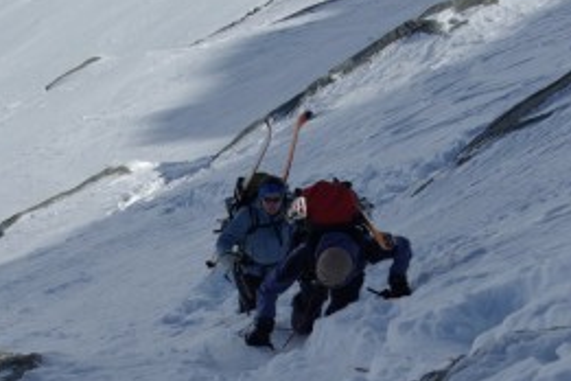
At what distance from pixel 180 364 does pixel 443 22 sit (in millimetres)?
13319

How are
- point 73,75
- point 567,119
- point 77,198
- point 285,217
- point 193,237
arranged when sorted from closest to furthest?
point 285,217 < point 567,119 < point 193,237 < point 77,198 < point 73,75

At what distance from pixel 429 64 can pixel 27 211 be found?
23.1ft

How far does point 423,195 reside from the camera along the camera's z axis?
54.3 ft

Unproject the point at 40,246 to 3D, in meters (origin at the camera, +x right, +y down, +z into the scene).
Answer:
(-3.62, 0.83, 22.46)

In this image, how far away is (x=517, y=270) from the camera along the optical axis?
1104 cm

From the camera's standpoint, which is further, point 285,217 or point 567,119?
point 567,119

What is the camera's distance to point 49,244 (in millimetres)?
22432

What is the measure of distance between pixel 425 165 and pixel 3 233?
8868 millimetres

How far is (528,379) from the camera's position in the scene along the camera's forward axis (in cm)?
848

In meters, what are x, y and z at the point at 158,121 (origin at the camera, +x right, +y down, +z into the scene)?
(-2.49, -1.35, 29.98)

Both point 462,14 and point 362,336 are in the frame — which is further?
point 462,14

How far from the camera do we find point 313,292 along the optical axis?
12.0m

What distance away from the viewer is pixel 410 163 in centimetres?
1839

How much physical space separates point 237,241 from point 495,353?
4039 millimetres

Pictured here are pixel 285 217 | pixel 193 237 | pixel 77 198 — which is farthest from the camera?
pixel 77 198

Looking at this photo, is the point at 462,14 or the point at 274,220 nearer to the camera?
the point at 274,220

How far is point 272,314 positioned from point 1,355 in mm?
3035

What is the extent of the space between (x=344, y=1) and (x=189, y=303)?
766 inches

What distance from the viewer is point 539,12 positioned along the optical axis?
24955 mm

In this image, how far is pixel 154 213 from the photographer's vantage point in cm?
2211

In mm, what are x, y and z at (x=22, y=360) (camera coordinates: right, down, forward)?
(-2311, 1493, 13348)

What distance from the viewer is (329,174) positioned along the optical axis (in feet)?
64.5
